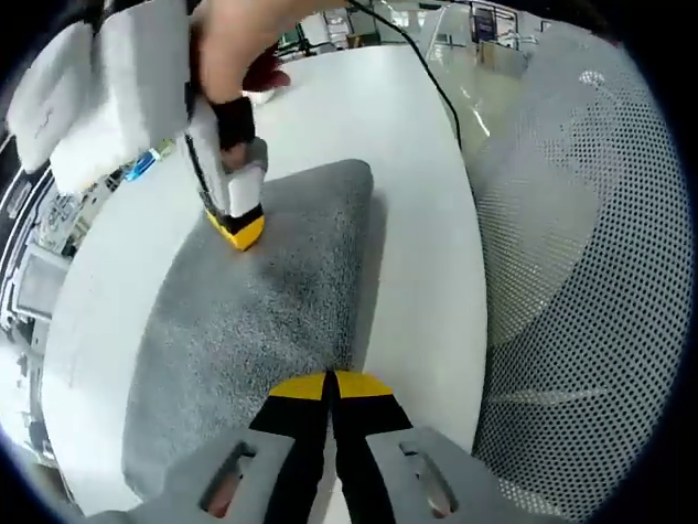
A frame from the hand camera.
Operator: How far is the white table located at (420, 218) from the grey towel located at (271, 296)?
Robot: 12.0 centimeters
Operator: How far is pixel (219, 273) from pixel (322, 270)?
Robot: 8.2 centimeters
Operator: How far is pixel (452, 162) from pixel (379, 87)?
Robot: 30.1 centimeters
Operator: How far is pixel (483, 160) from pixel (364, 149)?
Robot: 12.8 centimeters
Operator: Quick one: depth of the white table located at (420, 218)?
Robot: 17.1 centimeters
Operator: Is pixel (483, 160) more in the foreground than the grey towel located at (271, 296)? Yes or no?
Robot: no
